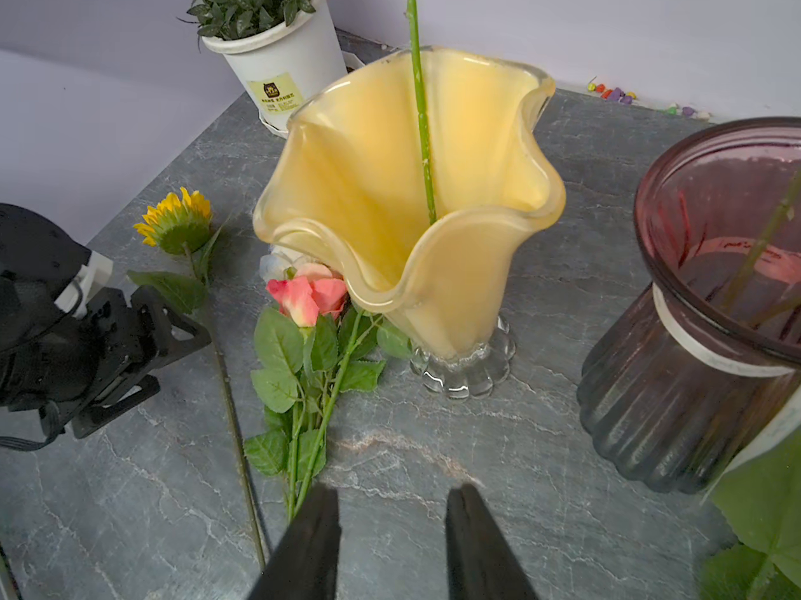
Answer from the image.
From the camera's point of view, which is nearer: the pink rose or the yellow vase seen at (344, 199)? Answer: yellow vase
